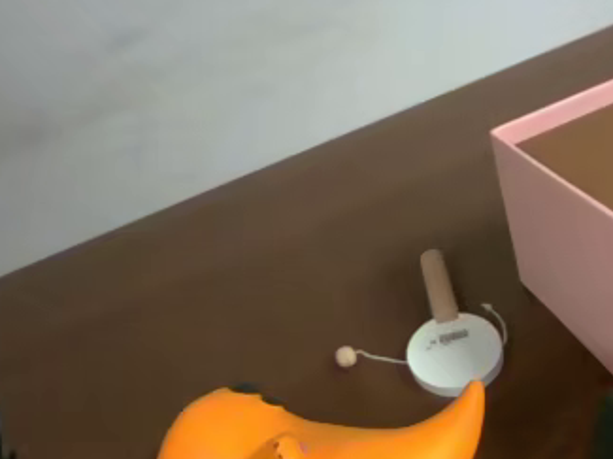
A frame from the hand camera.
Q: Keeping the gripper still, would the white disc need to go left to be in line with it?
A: yep
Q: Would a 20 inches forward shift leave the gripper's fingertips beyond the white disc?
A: yep
